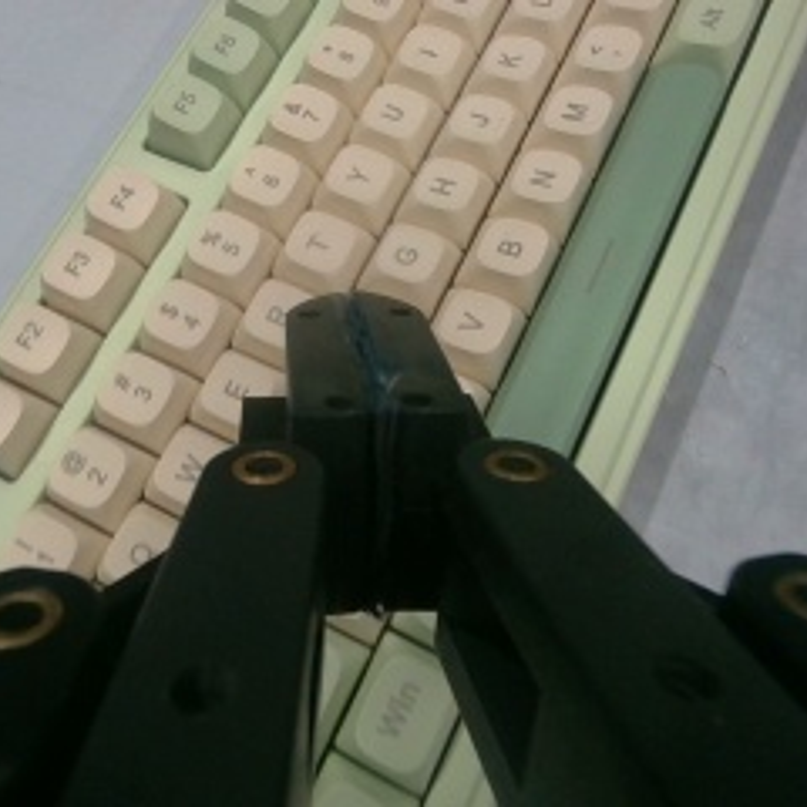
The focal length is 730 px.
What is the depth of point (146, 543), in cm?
14.3
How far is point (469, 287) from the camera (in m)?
0.15
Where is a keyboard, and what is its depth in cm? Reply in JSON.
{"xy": [479, 159], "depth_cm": 16.2}
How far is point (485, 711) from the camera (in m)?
0.07
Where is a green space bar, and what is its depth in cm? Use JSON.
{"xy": [569, 344], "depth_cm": 14.4}
